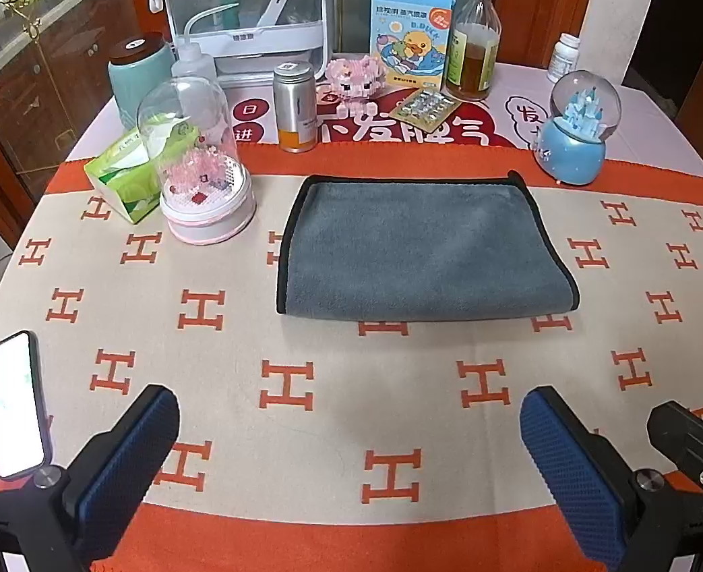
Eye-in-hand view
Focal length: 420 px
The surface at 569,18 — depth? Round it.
approx. 61 cm
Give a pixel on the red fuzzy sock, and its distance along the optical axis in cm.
not found
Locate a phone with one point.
15,407
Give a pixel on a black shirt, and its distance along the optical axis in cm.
not in view
